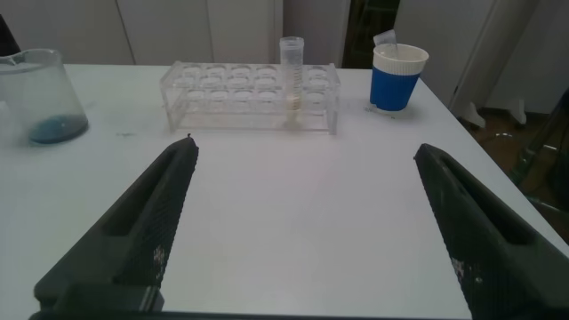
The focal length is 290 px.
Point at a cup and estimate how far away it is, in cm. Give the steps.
Position in the image: (400, 59)
Edge pixels: (396, 111), (401, 44)
Apparent size = √((401 − 396)² + (111 − 44)²) = 67 px
Real size ≈ 10.0 cm
Distance from the camera = focal length × real size / apparent size = 290 × 10.0 / 67 = 43.3 cm
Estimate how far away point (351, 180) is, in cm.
34.1
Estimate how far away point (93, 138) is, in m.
0.402
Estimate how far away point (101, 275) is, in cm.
6.5
